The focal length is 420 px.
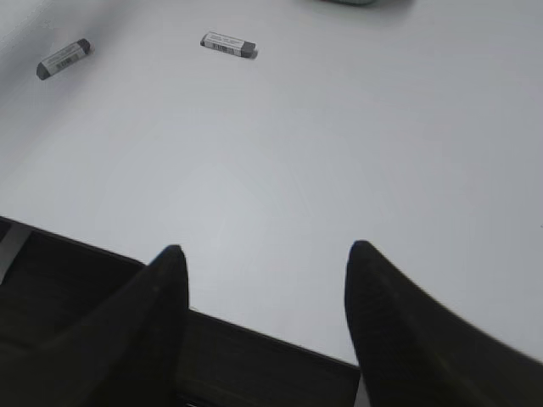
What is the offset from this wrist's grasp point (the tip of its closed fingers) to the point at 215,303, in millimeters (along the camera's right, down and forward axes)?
(-45, 66, 208)

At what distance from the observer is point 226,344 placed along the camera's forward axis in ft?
3.383

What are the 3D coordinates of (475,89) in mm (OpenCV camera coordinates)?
(205, -100, 426)

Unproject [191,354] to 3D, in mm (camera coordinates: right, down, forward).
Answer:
(-200, 408, 1023)

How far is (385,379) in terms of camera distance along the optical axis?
0.090m

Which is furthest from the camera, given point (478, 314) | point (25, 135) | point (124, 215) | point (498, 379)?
point (25, 135)

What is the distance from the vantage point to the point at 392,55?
0.453 metres

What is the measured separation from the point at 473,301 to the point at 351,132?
0.593ft

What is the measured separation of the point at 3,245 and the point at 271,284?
0.985 m

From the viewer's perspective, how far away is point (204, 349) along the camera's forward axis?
102.7cm

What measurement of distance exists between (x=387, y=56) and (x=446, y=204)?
182 millimetres

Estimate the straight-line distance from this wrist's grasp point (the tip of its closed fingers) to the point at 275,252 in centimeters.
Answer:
22.8

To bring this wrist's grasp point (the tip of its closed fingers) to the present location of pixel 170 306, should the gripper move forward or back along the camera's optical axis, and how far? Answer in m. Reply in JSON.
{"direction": "back", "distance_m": 0.021}

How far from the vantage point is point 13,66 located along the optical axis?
0.461 m

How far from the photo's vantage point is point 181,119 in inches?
16.50

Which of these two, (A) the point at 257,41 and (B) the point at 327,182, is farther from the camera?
(A) the point at 257,41

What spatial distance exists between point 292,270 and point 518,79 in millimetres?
310

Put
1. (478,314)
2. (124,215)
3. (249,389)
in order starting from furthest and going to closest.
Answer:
(249,389) → (124,215) → (478,314)

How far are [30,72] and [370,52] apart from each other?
37.0 cm

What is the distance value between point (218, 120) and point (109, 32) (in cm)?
18.7

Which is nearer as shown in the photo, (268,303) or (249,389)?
(268,303)

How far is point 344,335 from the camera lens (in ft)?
1.032

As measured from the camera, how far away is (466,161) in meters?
0.385

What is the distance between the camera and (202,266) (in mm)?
344

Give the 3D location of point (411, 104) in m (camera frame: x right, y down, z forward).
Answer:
(0.139, -0.083, 0.419)

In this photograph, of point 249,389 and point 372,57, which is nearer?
point 372,57

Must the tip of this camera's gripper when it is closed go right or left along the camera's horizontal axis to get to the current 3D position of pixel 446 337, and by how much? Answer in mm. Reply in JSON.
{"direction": "right", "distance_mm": 31}
